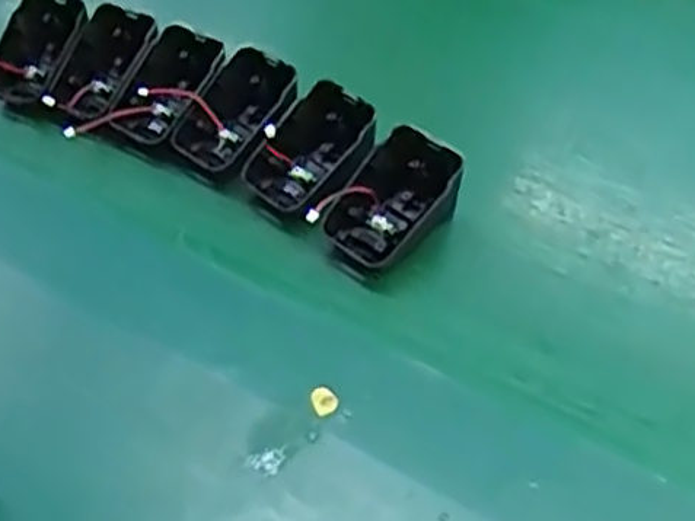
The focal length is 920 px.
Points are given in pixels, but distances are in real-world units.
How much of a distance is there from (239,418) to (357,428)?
5.0cm

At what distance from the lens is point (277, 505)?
14.24 inches

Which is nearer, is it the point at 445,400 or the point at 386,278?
the point at 445,400

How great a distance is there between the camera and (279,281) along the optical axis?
444 mm

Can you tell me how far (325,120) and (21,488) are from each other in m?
0.228

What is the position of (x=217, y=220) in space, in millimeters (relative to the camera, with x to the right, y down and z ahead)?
(-66, -20, 470)

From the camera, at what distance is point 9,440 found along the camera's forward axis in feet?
1.279

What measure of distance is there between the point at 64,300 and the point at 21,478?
9.1cm

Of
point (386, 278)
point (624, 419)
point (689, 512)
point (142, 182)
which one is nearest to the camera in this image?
point (689, 512)

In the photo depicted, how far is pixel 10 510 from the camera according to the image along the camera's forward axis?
0.368m

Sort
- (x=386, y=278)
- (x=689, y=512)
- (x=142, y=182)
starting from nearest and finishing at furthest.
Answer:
(x=689, y=512)
(x=386, y=278)
(x=142, y=182)

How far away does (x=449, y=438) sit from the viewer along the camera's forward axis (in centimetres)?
38.1

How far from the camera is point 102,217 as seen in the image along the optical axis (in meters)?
0.476

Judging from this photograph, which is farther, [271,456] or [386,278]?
[386,278]

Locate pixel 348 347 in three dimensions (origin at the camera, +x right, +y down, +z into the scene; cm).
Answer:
(0.1, 3.9, 41.7)

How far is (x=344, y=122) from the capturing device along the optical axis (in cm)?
46.3

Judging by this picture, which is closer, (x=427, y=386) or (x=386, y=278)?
(x=427, y=386)

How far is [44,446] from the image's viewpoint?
0.384 m

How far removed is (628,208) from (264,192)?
0.184m

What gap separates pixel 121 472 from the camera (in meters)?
0.374

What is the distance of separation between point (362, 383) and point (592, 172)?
0.182 metres

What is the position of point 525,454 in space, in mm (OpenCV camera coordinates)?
(72, 79, 375)

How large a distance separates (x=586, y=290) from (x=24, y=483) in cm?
26.3
